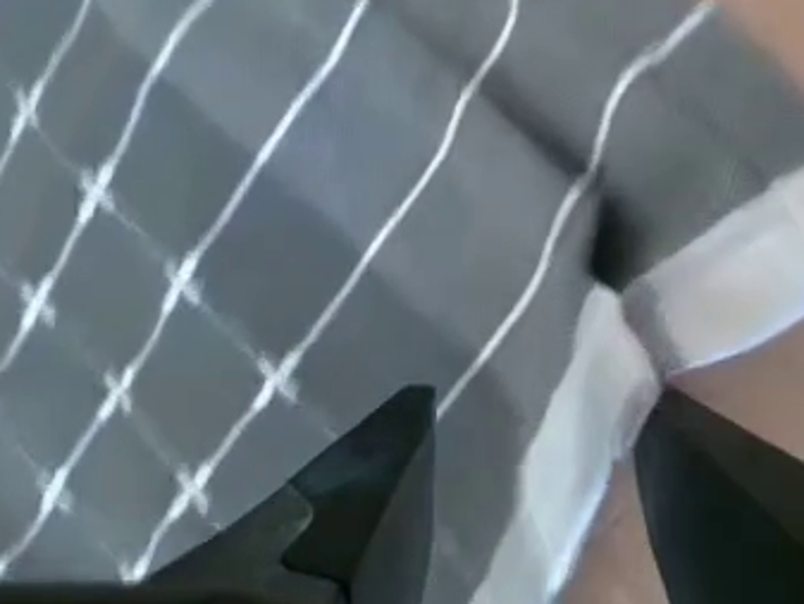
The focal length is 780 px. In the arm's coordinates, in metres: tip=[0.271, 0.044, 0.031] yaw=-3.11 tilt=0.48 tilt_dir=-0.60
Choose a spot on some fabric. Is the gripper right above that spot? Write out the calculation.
Fabric: at (227, 139)
Where the gripper would land: (611, 374)
Gap right in the image: about -0.081 m
Gap up in the image: about 0.046 m
Image right, in the arm's axes = (cos(yaw), sin(yaw)) = (cos(-3.11), sin(-3.11)) = (-1.000, -0.032)
Image up, in the arm's axes = (-sin(yaw), cos(yaw)) = (0.032, -1.000)
Move = gap right * image right + gap up * image up = -0.081 * (-1.000, -0.032) + 0.046 * (0.032, -1.000) = (0.082, -0.043) m
New position = tip + move = (0.271, 0.044) + (0.082, -0.043) = (0.353, 0.001) m
Length of the move = sqrt(0.082^2 + (-0.043)^2) = 0.093 m
Lined up (within 0.02 m)? 0.093 >= 0.02, so no
